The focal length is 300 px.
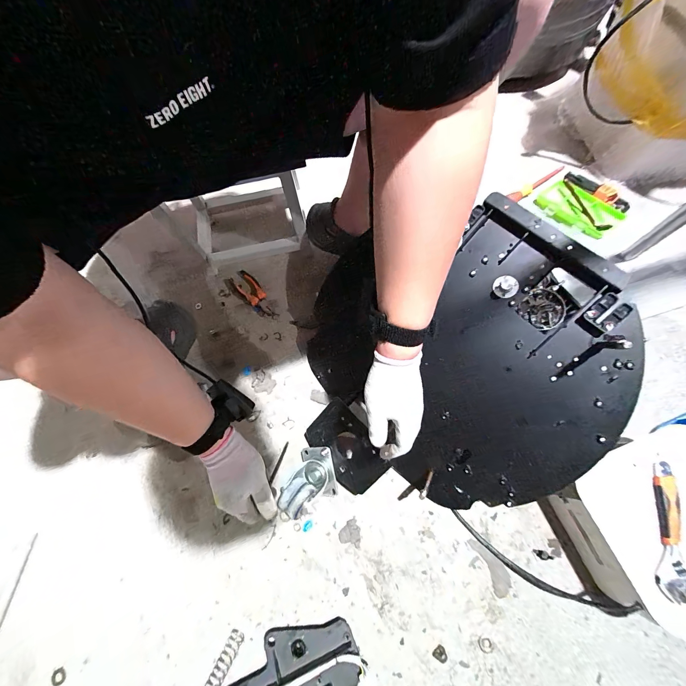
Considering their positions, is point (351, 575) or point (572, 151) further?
point (572, 151)

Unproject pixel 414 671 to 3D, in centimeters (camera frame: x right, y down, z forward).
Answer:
(11.8, 54.2, 49.8)

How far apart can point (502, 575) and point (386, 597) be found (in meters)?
0.21

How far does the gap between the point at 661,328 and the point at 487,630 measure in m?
0.79

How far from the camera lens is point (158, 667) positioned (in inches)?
20.04

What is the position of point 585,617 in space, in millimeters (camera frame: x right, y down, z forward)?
(411, 466, 512)

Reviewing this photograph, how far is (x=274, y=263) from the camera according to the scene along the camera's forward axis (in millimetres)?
770

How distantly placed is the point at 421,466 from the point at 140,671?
592 millimetres

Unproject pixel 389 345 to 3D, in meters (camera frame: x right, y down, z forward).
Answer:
(0.053, 0.002, 0.345)

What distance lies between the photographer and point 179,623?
53.1 centimetres

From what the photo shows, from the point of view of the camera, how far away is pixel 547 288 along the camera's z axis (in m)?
0.66

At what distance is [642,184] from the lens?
80.9cm

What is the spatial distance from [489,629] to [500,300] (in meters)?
0.56

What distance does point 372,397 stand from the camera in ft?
1.21

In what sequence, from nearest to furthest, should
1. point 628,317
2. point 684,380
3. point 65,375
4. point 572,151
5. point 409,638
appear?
point 65,375 < point 628,317 < point 409,638 < point 684,380 < point 572,151

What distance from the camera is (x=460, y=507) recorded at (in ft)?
1.81

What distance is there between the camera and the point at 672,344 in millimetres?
716

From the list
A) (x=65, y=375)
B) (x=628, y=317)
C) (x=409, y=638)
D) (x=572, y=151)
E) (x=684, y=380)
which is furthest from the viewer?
(x=572, y=151)

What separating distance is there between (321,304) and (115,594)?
674 millimetres

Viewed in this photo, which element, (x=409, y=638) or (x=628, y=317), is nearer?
(x=628, y=317)

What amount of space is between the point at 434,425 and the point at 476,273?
11.63 inches

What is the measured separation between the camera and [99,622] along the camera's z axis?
21.33 inches
